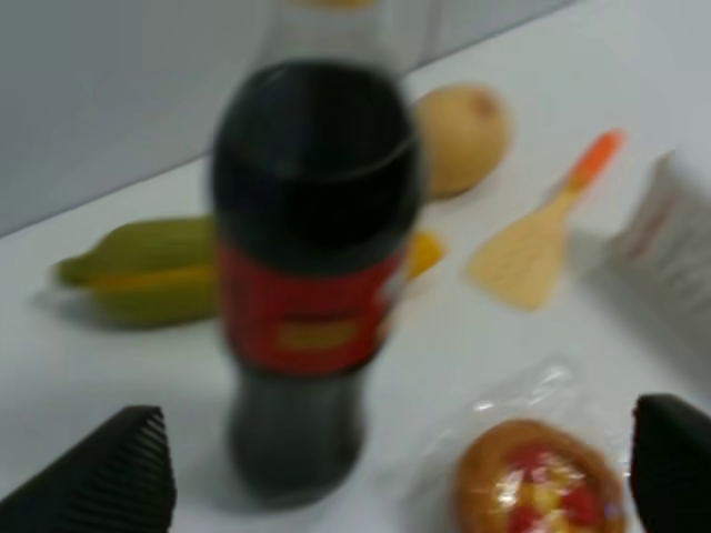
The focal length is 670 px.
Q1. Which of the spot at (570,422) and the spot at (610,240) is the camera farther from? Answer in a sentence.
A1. The spot at (610,240) is further away.

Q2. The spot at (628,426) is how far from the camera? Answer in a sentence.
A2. I'd estimate 292 millimeters.

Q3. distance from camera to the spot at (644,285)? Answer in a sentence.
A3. The depth is 352 millimeters.

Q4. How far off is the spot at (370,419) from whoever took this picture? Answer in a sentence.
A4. I'd estimate 275 millimeters.

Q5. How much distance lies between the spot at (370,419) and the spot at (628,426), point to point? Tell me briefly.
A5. Looks like 112 millimeters.

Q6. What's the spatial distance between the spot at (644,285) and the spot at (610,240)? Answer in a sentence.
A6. The distance is about 33 millimeters.

